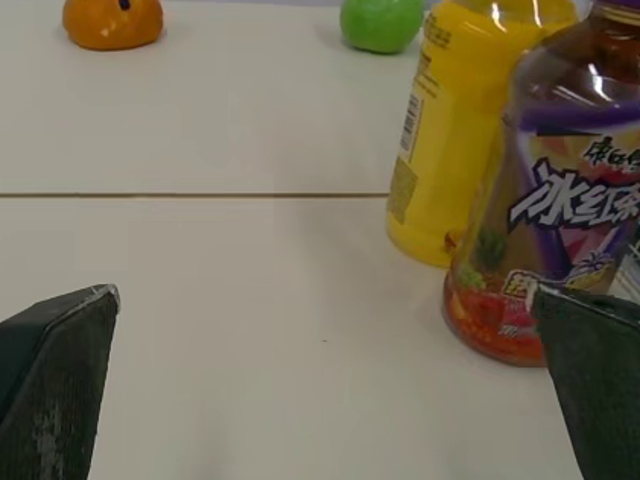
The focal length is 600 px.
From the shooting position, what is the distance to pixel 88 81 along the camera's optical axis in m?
0.441

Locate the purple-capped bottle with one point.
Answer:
[578,217]

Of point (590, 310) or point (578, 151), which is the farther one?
point (578, 151)

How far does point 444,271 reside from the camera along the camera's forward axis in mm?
295

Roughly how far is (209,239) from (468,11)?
0.508 feet

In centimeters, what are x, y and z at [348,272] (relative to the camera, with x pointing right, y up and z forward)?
(1.3, -1.5, 28.6)

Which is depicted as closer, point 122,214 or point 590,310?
point 590,310

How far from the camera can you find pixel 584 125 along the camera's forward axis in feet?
0.618

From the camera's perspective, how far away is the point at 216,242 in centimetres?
29.4

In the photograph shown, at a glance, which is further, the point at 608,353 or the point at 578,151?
the point at 578,151

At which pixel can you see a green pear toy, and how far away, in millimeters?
[380, 6], 517 millimeters

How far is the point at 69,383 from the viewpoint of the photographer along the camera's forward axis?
0.076 m

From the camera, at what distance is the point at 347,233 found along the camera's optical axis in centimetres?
31.2

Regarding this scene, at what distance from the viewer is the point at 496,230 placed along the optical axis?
22.4 cm

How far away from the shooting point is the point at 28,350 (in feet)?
0.227

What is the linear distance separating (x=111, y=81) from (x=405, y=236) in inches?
10.85

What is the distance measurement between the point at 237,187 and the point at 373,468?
0.603 feet

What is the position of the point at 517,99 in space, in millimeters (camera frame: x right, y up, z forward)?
(65, 47, 204)

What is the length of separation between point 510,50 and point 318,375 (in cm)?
14.4
